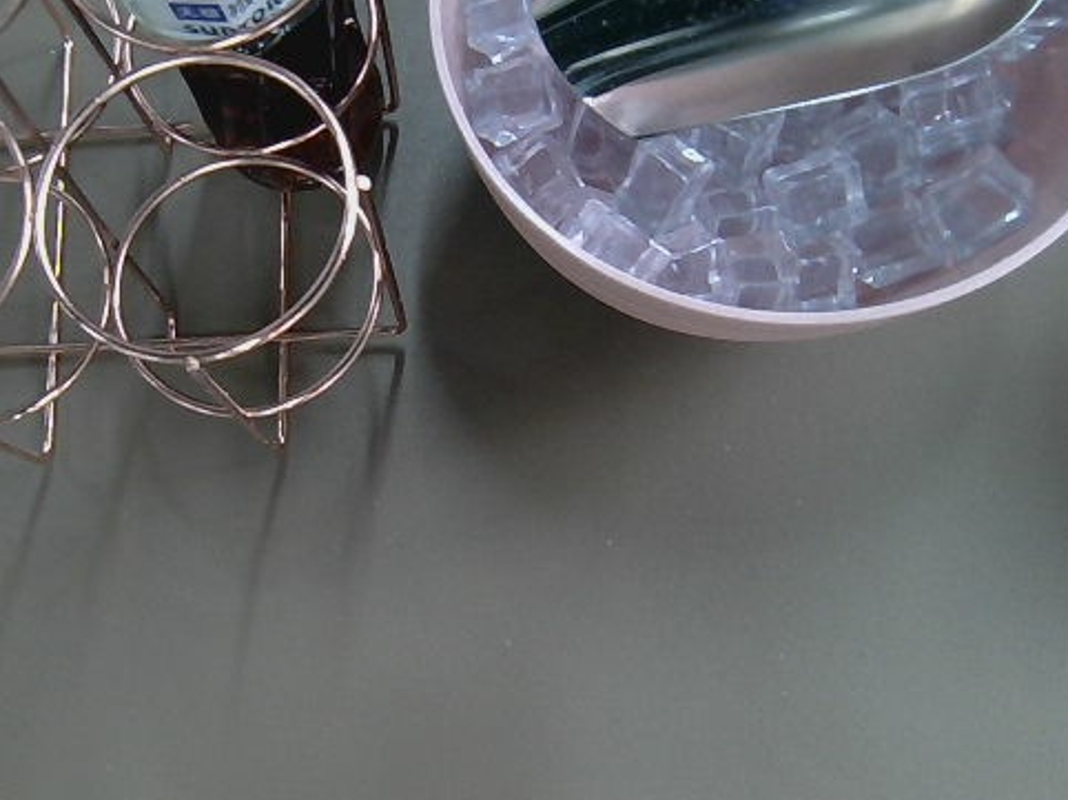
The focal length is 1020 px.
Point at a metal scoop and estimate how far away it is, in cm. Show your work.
Pixel: (679, 27)
Opposite edges: (541, 32), (1007, 32)
Size in the image = 1007 - 541 = 466 px
Real size ≈ 12.7 cm
Distance from the camera = focal length * real size / size in the image = 1020 * 12.7 / 466 = 27.8 cm
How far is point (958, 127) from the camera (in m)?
0.308
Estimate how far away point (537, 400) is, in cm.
37.1
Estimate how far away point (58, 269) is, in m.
0.399
